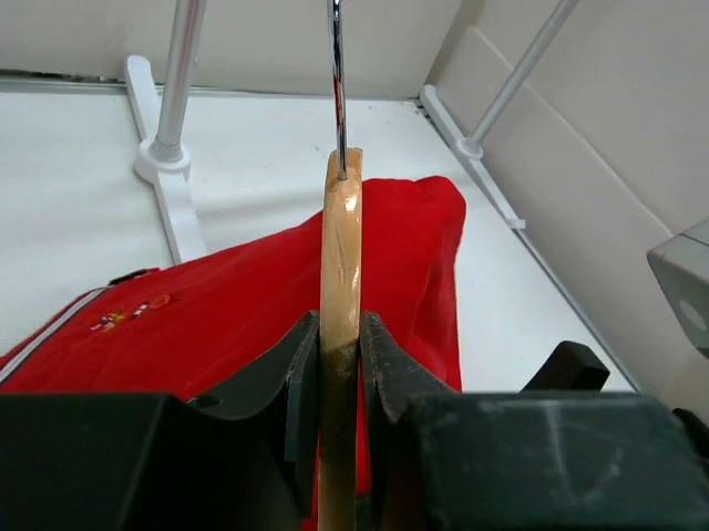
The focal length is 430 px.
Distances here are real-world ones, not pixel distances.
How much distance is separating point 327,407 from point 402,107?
2.509ft

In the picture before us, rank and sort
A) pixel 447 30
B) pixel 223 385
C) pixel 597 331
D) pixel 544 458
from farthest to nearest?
pixel 447 30 > pixel 597 331 > pixel 223 385 > pixel 544 458

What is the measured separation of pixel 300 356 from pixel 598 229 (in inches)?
26.04

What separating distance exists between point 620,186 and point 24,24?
2.549 feet

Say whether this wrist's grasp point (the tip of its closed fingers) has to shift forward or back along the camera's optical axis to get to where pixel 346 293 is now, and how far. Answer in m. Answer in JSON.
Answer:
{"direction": "back", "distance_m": 0.030}

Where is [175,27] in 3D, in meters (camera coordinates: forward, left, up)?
(0.376, 0.160, 0.215)

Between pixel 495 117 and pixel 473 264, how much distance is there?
0.916 ft

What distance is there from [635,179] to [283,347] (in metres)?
0.65

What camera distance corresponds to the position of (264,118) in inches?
25.07

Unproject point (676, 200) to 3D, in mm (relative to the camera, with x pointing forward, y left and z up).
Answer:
(555, -413, 92)

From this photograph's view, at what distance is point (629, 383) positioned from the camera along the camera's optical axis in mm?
615

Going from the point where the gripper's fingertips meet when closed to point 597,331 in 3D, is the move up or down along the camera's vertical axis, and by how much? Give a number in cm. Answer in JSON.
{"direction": "down", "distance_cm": 7.4}

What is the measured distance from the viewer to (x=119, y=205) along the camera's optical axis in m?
0.46

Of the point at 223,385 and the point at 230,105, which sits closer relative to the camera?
the point at 223,385

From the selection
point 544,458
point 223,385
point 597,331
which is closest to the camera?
point 544,458

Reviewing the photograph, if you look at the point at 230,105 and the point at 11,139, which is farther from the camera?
the point at 230,105

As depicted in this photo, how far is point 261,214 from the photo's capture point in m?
0.53

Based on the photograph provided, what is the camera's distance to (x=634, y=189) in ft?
1.95

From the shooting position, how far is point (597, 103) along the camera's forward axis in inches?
24.19

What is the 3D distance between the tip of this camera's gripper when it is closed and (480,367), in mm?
400

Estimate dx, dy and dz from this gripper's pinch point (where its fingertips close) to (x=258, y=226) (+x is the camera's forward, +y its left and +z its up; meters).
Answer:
(0.364, 0.111, 0.070)

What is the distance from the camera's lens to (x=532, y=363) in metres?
0.54

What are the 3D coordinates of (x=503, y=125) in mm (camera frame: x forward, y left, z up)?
(745, -252, 253)

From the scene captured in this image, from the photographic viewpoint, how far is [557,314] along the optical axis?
0.61 metres

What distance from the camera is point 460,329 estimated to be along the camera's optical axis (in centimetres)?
53.2

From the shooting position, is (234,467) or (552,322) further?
(552,322)

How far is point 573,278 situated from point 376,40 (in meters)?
0.51
